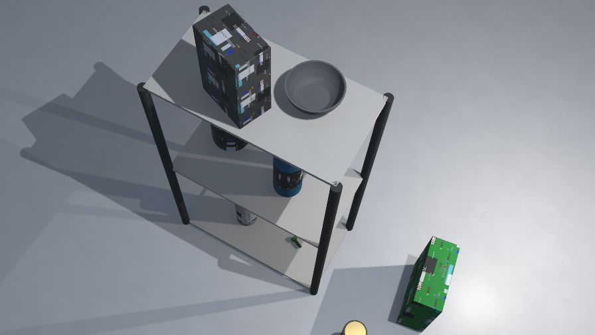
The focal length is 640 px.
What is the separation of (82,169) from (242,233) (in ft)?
1.498

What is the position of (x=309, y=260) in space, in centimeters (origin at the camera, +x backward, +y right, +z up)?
(-157.5, 3.0, -22.8)

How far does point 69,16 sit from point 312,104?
44.31 inches

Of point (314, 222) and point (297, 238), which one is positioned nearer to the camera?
point (314, 222)

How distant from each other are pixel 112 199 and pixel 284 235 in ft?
1.469

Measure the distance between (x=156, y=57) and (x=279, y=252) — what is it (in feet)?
2.229

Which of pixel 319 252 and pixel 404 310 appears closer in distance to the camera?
pixel 319 252

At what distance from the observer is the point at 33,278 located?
5.047ft

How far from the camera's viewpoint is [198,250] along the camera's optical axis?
1584 millimetres

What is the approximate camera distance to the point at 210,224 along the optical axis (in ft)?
5.275

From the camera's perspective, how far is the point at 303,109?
1.016 m

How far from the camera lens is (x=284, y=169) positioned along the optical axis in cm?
120.6

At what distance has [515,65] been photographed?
186.4 cm

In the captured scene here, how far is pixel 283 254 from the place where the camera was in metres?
1.580

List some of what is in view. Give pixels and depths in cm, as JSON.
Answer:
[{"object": "bowl", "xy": [315, 87], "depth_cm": 107.6}, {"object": "box", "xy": [234, 65], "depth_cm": 89.4}]

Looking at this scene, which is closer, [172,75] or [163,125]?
[172,75]

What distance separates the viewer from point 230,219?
161.5 centimetres

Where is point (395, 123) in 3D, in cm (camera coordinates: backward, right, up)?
(-176.4, 26.9, 12.1)
